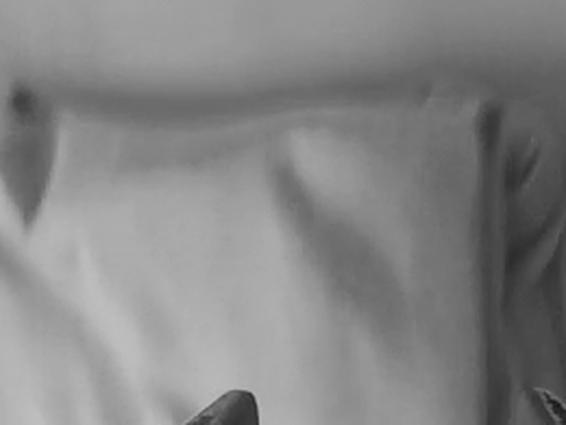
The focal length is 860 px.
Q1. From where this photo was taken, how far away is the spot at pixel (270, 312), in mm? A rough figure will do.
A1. 206 mm

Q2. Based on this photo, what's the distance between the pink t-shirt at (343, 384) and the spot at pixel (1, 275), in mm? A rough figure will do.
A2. 136 mm

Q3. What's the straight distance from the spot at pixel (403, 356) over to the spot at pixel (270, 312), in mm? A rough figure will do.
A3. 37 mm

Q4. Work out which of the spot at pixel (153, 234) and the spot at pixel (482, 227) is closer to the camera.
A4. the spot at pixel (482, 227)

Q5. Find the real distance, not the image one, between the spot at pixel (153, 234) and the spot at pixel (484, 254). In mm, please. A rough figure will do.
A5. 92 mm

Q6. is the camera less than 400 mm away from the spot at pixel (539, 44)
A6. yep

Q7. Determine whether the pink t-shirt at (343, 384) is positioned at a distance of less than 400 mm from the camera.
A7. yep

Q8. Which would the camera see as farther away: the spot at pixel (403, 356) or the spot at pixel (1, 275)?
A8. the spot at pixel (1, 275)

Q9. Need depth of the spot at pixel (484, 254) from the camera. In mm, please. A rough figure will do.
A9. 174 mm

